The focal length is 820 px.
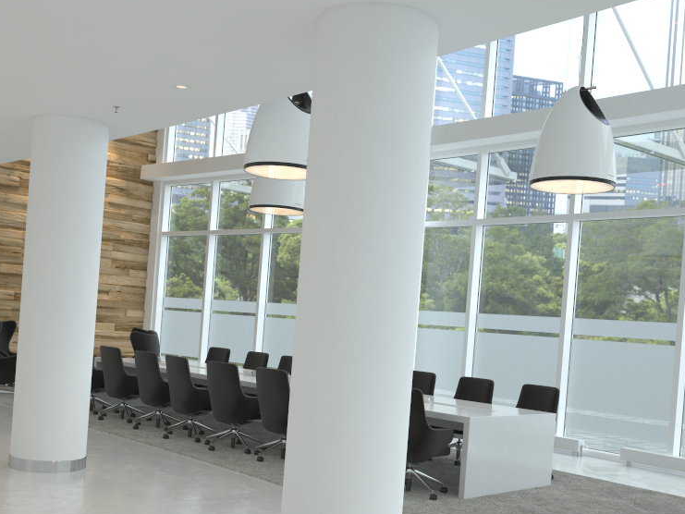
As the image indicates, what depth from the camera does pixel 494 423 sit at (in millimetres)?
7470

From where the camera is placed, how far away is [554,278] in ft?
38.0

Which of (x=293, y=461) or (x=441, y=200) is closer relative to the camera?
(x=293, y=461)

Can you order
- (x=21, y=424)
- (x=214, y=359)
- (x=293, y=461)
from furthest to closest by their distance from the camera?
(x=214, y=359)
(x=21, y=424)
(x=293, y=461)

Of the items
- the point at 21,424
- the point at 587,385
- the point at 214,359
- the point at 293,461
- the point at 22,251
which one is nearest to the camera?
the point at 293,461

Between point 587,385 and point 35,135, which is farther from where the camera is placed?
point 587,385

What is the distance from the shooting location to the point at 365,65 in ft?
14.0

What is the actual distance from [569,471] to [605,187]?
322 centimetres

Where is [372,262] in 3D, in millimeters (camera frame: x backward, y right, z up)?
(-4169, 148, -28)

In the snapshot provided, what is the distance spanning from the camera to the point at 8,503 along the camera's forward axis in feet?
18.7

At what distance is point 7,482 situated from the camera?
20.9 feet

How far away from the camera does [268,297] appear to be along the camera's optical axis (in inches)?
616

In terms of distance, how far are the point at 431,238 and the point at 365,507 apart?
368 inches

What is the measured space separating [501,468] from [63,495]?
155 inches

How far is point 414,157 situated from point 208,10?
54.4 inches

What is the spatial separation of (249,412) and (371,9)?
214 inches

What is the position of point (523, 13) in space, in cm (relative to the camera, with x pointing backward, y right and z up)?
(-431, 91, 122)

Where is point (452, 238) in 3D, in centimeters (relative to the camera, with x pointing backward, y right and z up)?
(-1292, 170, 27)

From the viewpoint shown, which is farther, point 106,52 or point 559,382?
point 559,382

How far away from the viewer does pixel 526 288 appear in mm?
11884

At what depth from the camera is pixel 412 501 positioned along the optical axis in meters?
6.87

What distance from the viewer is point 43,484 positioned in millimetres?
6377

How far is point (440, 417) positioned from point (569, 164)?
2923 millimetres
